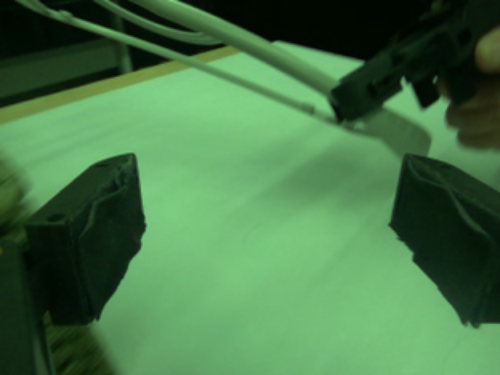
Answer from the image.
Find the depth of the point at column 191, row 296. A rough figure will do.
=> Close to 0.20 m.
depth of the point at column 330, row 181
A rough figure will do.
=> 0.29 m, roughly.
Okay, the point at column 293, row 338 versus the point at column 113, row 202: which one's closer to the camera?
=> The point at column 113, row 202, it seems.
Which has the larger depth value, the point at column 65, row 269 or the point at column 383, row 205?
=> The point at column 383, row 205 sits farther back.
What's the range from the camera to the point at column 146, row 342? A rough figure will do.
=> About 0.18 m from the camera.
